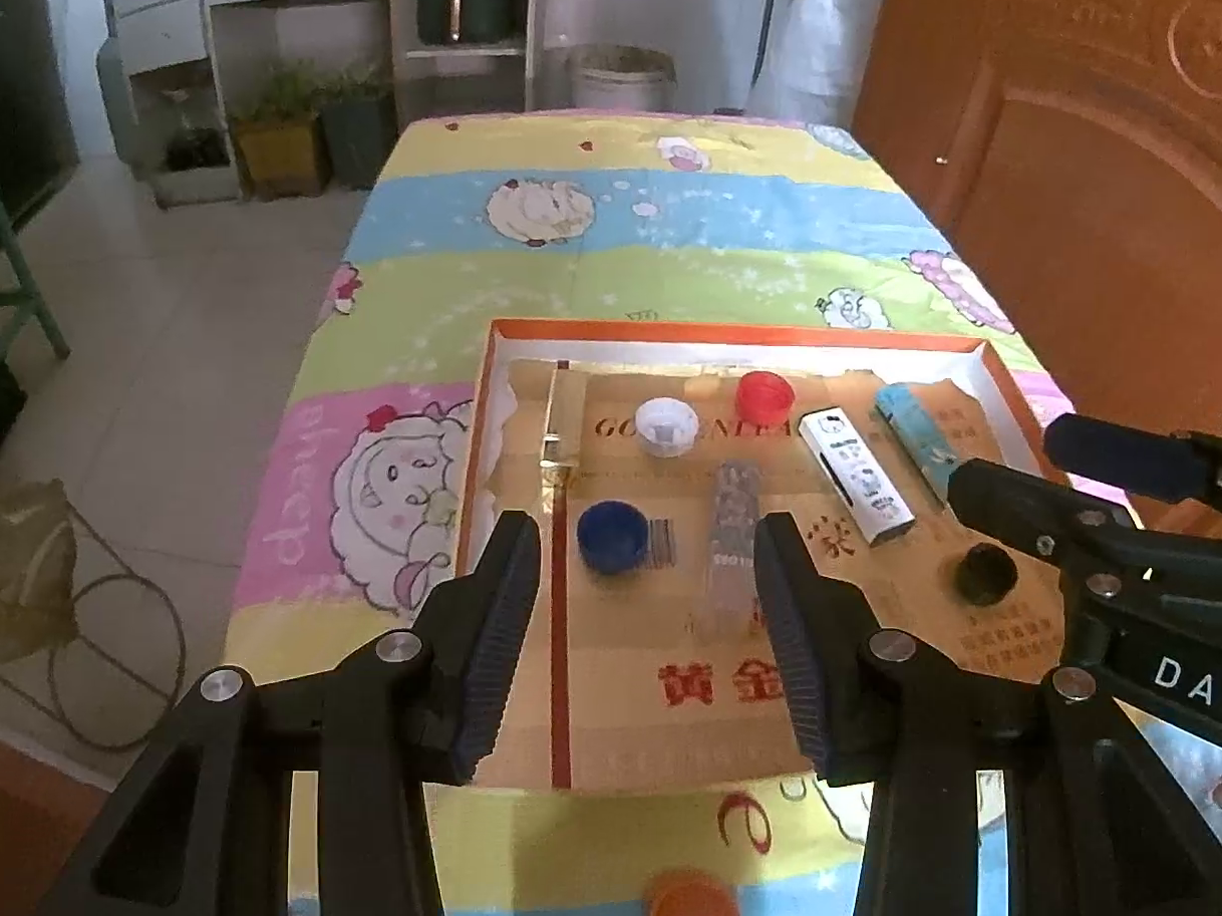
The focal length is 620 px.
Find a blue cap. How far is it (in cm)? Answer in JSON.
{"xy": [614, 533], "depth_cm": 25.4}
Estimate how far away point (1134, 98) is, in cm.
40.3
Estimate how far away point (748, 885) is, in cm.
16.2
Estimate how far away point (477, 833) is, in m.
0.168
